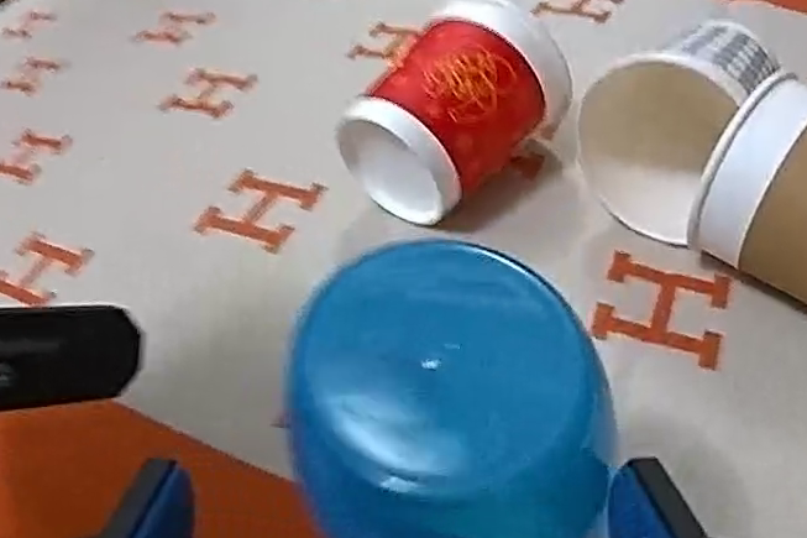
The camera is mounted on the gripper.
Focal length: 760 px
- Suppose the image is cut down the middle and the two halves trade places. Would the white cup located at (655, 119) then sit in the right-hand half?
- no
- If the white cup located at (655, 119) and the blue cup located at (449, 392) swapped places, would the white cup located at (655, 119) end up farther right in the picture?
- no
- If a depth image from this camera shows near things brighter, would the red cup located at (483, 79) appear darker than the blue cup located at (449, 392)?
- yes
